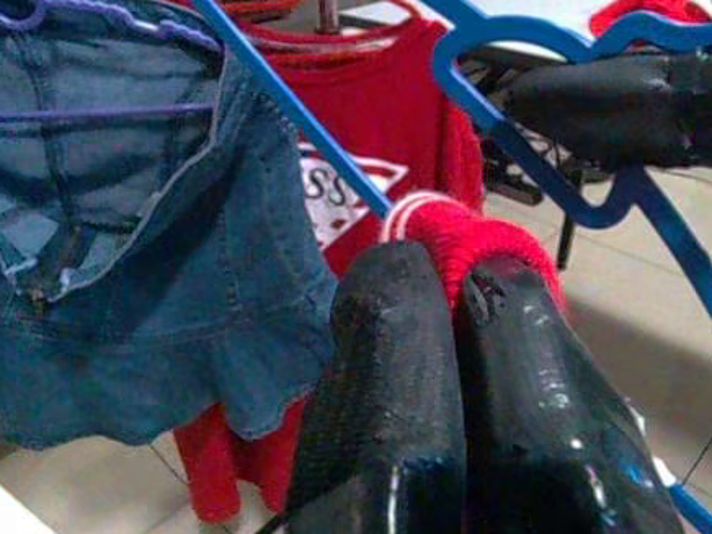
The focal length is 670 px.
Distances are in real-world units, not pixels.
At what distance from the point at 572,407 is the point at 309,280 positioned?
1.490ft

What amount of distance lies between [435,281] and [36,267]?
0.429 m

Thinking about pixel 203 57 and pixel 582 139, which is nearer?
pixel 582 139

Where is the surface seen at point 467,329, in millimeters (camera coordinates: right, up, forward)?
(13, -7, 75)

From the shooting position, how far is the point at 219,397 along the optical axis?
57.0 cm

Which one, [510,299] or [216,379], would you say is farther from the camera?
[216,379]

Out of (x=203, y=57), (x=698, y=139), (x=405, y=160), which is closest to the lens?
(x=698, y=139)

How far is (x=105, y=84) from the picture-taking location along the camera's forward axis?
1.464ft

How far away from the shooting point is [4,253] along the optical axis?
0.433m

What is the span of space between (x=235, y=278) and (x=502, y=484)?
460 mm

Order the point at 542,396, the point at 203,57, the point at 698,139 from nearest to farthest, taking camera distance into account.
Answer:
1. the point at 542,396
2. the point at 698,139
3. the point at 203,57

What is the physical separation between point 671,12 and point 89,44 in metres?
0.583

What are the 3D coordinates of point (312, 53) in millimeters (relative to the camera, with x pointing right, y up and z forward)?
(-37, 184, 561)

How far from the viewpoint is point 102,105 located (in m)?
0.447

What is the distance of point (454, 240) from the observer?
86 millimetres

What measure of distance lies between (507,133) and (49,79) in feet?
1.178

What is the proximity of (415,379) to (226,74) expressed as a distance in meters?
0.378

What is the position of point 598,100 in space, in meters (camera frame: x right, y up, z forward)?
(0.063, 0.044, 0.168)

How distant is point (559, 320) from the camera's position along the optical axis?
0.241 ft

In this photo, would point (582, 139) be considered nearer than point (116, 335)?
Yes

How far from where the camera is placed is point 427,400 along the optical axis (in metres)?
0.062

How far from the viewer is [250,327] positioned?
53.3cm

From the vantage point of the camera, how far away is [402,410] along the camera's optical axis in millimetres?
61
